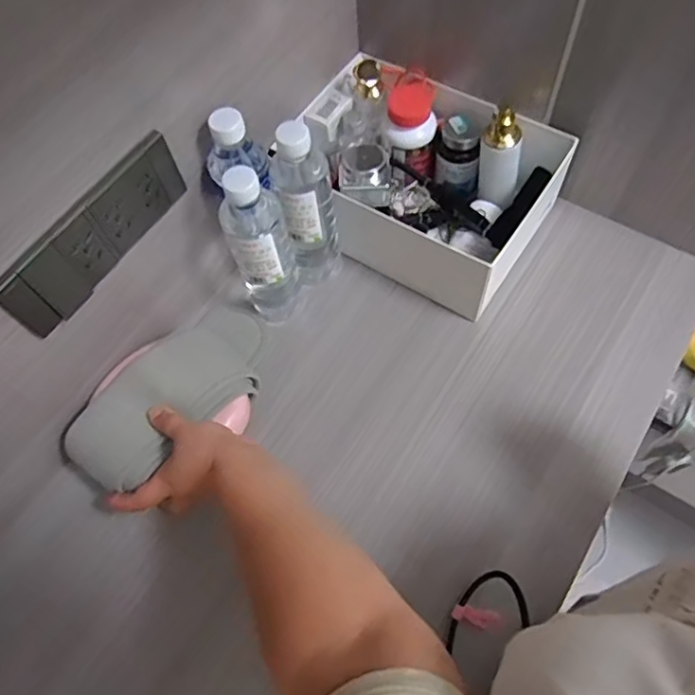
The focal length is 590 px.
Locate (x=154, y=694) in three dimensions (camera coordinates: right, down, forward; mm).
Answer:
(-181, 326, 551)

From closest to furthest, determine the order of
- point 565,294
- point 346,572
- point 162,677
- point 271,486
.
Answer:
point 346,572, point 271,486, point 162,677, point 565,294

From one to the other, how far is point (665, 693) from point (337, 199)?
0.519 m

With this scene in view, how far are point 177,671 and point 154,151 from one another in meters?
0.497

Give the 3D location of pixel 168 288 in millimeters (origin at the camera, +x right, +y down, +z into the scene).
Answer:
(-208, -69, 679)

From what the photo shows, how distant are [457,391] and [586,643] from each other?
0.351 metres

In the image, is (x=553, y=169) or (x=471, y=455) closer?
(x=471, y=455)

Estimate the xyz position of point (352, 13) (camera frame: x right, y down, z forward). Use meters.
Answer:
(0.006, -0.392, 0.688)

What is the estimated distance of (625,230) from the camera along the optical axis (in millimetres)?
723

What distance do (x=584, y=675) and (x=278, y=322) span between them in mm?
514

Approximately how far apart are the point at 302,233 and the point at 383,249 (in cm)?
9.8

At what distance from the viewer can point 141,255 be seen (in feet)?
2.167

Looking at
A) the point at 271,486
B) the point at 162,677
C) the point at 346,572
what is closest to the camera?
the point at 346,572

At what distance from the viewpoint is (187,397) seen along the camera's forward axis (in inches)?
23.11

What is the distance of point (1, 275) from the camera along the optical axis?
0.453 meters

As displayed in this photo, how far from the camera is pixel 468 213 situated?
68.5 cm

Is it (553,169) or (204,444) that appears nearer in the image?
(204,444)

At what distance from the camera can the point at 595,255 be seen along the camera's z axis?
0.693m

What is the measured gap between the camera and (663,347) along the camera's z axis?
25.39 inches

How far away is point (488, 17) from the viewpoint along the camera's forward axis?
60.7cm

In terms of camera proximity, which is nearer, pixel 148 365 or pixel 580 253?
pixel 148 365

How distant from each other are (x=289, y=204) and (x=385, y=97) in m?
0.220

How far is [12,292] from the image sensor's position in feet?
1.534
